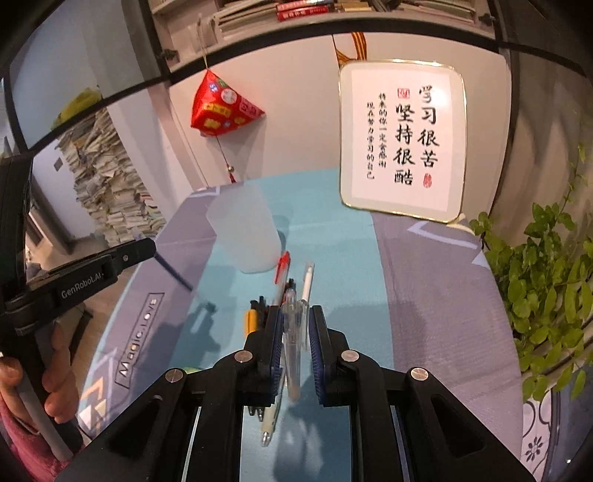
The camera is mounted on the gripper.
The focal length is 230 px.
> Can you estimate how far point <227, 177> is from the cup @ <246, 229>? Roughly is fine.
581 millimetres
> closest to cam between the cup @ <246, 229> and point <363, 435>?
point <363, 435>
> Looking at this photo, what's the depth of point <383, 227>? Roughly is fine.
306 millimetres
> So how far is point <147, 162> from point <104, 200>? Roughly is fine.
714 millimetres
